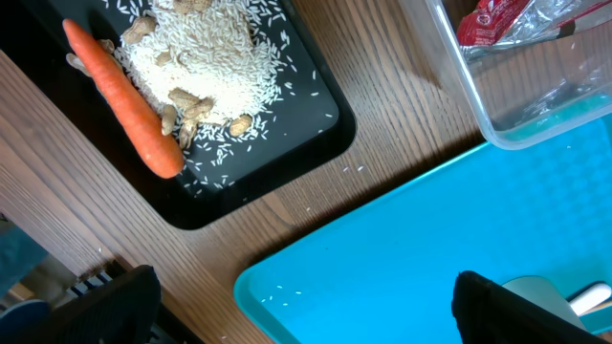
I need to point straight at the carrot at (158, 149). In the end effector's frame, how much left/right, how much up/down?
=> left: 12.3 centimeters / down: 2.3 centimeters
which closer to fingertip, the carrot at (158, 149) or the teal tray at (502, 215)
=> the carrot
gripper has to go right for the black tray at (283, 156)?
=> no
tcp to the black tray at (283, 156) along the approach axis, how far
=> roughly 19.3 centimeters
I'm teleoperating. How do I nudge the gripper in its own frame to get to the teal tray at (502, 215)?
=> right: 19.8 centimeters / down: 10.4 centimeters / forward: 19.0 centimeters
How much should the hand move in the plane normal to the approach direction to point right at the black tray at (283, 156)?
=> left: 2.1 centimeters / down: 4.0 centimeters
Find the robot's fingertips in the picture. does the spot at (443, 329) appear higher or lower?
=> lower
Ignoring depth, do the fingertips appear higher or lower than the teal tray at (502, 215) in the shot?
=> lower
